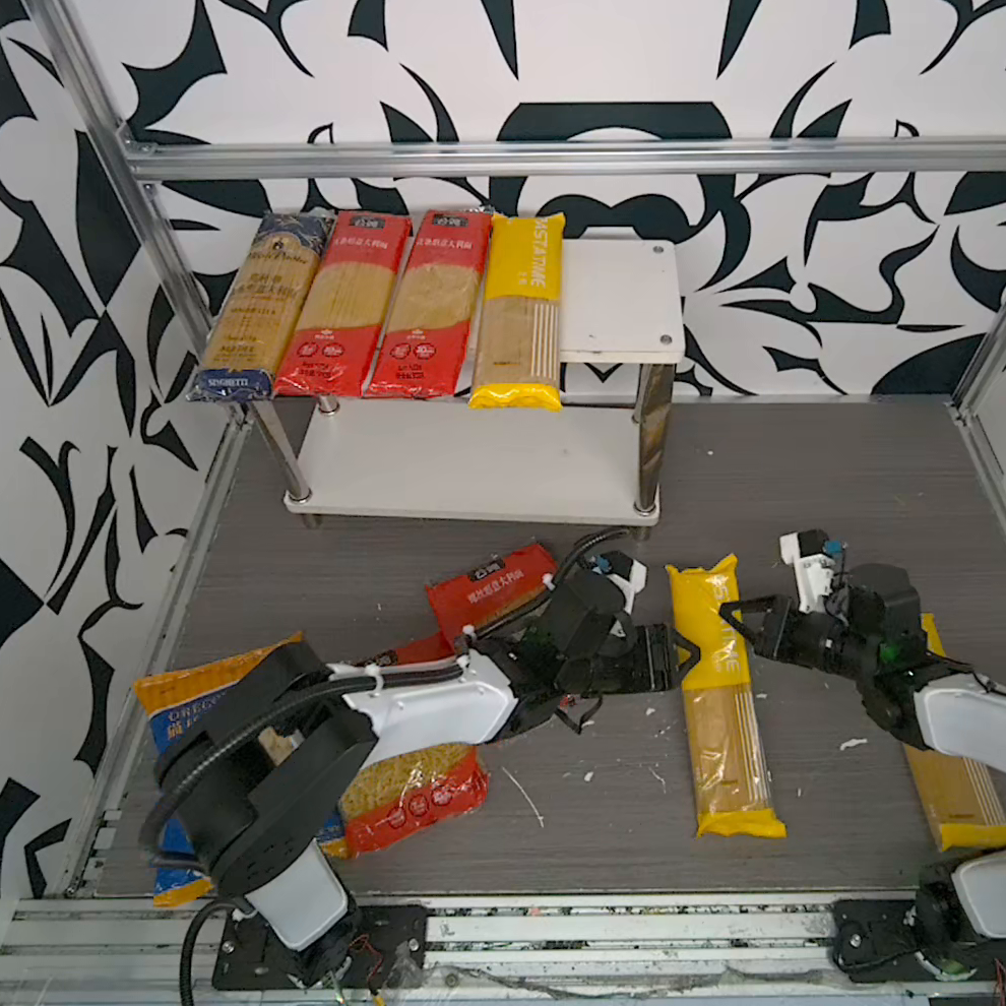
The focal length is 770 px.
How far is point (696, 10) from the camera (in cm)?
84.1
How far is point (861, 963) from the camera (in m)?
0.741
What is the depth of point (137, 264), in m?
1.020
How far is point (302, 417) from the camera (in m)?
1.123
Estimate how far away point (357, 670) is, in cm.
52.5
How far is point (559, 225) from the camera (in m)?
0.926
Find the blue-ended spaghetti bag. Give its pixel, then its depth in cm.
(256, 316), 80.1 cm
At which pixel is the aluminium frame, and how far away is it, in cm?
(158, 159), 94.6 cm
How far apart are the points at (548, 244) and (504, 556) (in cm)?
40.1
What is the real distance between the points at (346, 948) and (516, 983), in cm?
17.4
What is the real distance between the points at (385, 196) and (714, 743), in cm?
79.5
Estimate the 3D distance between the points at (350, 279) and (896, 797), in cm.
82.7
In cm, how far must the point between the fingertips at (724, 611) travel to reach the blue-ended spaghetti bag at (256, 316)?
60.7
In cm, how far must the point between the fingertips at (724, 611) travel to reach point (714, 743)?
14.7
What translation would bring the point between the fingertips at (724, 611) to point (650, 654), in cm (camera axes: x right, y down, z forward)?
-9.9, 2.1, -13.2
